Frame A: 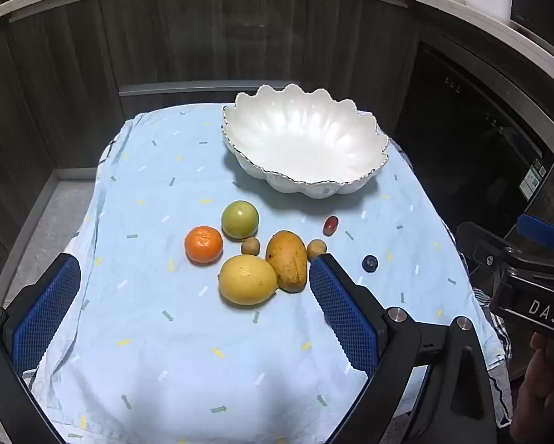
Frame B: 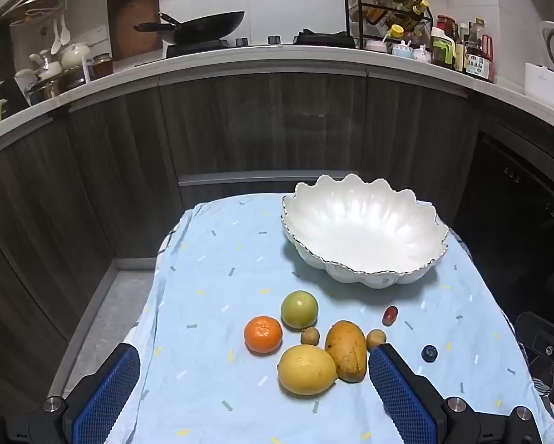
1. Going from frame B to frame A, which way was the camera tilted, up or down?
down
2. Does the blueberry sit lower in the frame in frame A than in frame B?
no
